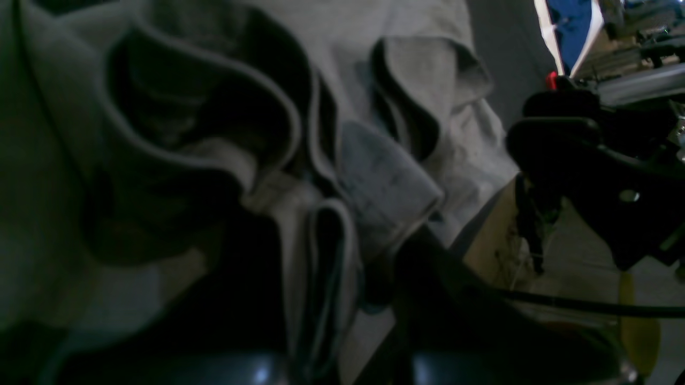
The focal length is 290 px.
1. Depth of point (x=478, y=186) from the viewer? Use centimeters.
Roughly 27.2 cm
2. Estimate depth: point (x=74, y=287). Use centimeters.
Roughly 8.7 cm
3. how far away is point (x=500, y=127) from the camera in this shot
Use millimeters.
Roughly 315 mm
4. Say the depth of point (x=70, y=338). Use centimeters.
Roughly 8.6 cm
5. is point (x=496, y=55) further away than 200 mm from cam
Yep
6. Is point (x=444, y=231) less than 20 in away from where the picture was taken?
Yep
